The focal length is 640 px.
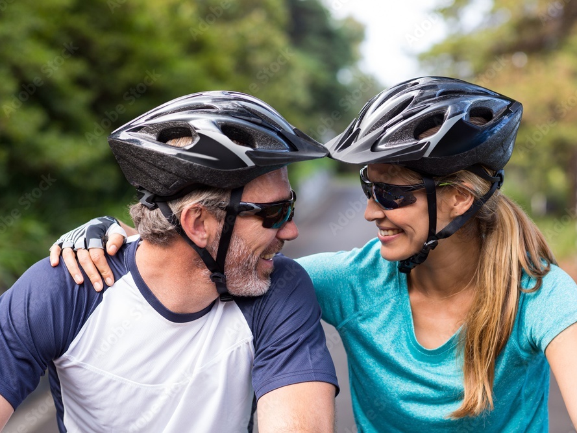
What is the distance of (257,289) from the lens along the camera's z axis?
2.68m

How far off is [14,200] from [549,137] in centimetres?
1223

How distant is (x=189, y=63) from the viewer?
577 inches

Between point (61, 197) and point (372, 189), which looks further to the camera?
point (61, 197)

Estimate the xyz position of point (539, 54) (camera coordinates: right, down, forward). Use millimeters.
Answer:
(6384, -4107, 16280)

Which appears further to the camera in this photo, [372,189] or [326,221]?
[326,221]

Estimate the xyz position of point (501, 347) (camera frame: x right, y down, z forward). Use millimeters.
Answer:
(887, 546, 2671)

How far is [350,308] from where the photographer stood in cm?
297

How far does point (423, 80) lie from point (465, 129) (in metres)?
0.38

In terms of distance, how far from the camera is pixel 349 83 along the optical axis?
169 ft

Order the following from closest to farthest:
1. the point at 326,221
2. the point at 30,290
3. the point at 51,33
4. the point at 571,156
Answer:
the point at 30,290
the point at 51,33
the point at 571,156
the point at 326,221

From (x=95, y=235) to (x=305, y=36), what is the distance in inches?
1718

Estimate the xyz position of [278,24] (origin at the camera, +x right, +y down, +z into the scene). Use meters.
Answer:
(-0.43, -8.44, 28.33)

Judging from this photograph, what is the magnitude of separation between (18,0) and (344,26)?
4302 cm

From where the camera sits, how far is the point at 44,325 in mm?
2523

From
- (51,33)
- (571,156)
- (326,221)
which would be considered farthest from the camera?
(326,221)

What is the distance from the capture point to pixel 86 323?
8.54 ft

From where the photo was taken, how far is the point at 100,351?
2603mm

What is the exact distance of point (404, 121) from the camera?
2768mm

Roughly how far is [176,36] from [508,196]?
46.5ft

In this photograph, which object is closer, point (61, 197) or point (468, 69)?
point (61, 197)

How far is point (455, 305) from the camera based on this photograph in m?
2.94

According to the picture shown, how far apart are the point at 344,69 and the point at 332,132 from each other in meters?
4.96
